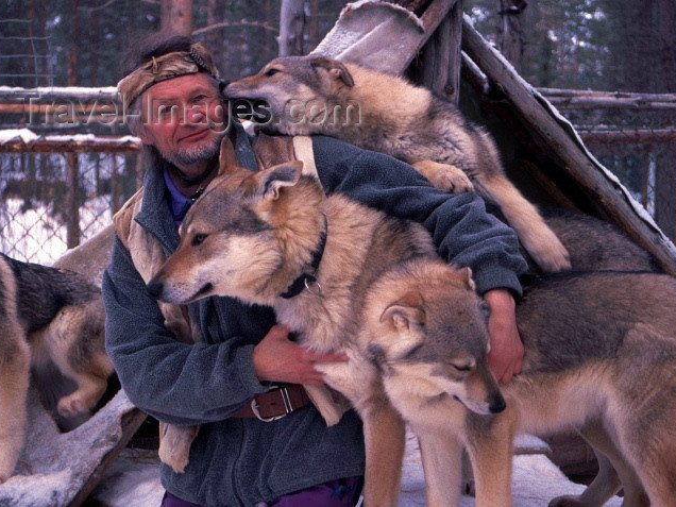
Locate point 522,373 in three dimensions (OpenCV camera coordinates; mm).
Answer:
(719, 468, 2856)

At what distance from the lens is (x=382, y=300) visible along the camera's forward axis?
2.76m

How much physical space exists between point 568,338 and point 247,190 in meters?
1.36

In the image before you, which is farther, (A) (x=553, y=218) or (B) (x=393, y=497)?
(A) (x=553, y=218)

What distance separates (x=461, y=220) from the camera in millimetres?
2881

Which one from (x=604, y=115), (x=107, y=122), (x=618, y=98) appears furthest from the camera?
(x=604, y=115)

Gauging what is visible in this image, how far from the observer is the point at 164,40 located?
128 inches

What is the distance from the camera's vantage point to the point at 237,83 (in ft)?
11.8

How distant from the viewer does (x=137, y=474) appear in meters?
4.44

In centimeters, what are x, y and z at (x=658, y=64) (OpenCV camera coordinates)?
(526, -311, 1206)

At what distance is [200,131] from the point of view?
3.07m

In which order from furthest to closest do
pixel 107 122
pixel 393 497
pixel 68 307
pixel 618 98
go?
pixel 618 98 → pixel 107 122 → pixel 68 307 → pixel 393 497

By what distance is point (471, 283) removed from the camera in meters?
2.69

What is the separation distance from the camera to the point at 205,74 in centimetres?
328

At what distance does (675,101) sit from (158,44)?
20.0 feet

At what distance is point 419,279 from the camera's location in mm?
2764

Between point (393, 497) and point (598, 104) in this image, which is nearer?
point (393, 497)

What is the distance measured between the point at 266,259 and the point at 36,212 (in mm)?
9061

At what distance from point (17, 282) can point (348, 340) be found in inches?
109

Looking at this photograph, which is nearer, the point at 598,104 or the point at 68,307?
the point at 68,307

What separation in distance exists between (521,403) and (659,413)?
492 mm

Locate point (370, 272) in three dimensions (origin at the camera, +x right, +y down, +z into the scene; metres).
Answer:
(0.13, 0.08, 2.88)

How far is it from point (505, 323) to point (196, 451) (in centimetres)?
148
